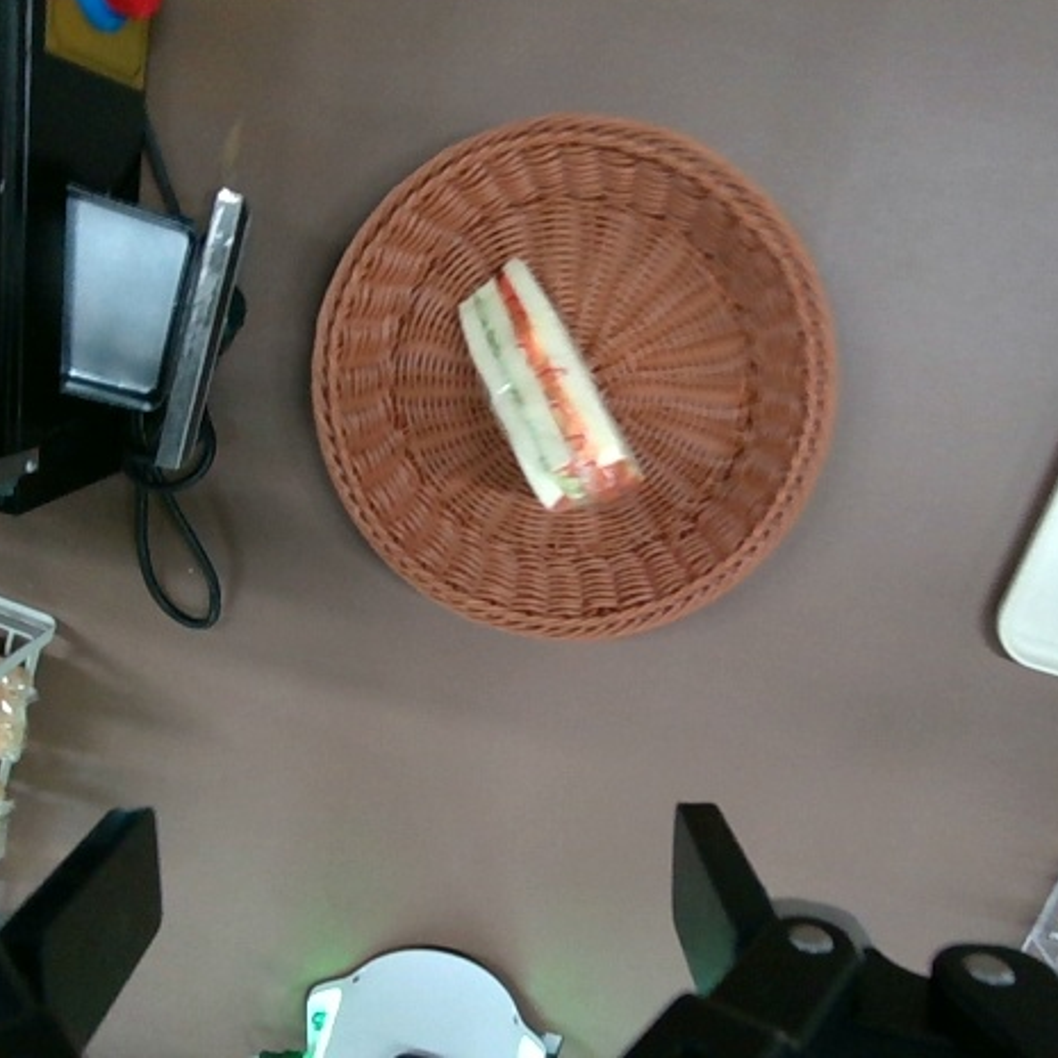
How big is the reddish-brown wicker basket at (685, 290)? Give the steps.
True size ≈ 28.9 cm
Edges: (574, 117), (574, 635)
Apparent size = 635 - 117 = 518 px
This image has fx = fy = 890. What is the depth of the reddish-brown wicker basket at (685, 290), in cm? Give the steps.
Depth = focal length × true size / apparent size = 890 × 28.9 / 518 = 49.7 cm
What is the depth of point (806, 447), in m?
0.49
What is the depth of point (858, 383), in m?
0.54
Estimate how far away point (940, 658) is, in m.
0.58
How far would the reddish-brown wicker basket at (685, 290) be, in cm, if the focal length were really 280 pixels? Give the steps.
Depth = focal length × true size / apparent size = 280 × 28.9 / 518 = 15.6 cm
